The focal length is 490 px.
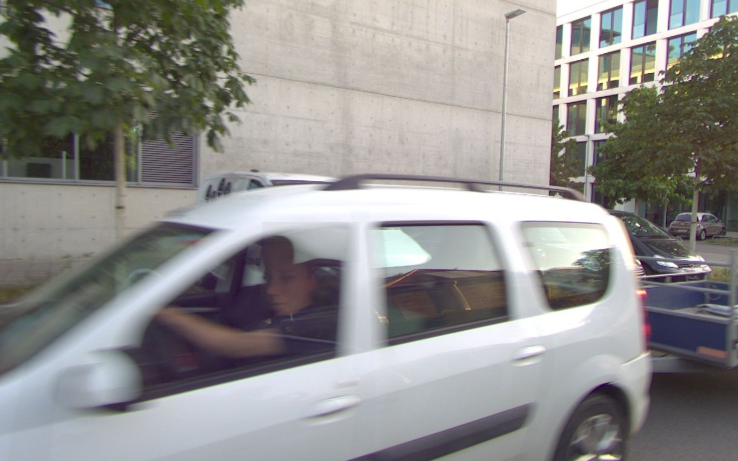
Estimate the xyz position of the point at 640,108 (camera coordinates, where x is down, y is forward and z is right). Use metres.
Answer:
(-3.03, 13.09, 7.01)

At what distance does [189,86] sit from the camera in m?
5.43

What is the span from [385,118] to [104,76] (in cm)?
1008

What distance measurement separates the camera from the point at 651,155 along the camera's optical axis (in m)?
12.4

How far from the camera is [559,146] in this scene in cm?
4483

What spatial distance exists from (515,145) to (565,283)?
14.9 metres

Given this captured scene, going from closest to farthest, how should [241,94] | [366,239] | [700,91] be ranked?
[366,239]
[241,94]
[700,91]

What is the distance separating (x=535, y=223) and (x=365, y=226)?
1.03 metres

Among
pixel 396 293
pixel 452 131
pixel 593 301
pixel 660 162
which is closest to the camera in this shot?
pixel 593 301

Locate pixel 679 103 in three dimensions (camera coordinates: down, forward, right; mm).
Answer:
(-2922, 12143, 7409)

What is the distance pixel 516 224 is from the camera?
2491 mm

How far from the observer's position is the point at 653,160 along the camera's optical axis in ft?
37.2

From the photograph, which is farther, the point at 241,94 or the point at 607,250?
the point at 241,94

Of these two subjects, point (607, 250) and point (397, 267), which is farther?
point (397, 267)

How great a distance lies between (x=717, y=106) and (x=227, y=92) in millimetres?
10661

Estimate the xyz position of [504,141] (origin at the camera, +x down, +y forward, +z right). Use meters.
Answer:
(-2.81, 16.42, 4.44)

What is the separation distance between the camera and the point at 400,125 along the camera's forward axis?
14.2 meters

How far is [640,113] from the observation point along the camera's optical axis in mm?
12419

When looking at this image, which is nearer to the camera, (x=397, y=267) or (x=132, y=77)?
(x=397, y=267)

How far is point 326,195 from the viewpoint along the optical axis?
267cm

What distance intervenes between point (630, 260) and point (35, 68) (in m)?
5.94

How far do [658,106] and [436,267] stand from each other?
12.0 m

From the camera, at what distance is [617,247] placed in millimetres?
3155
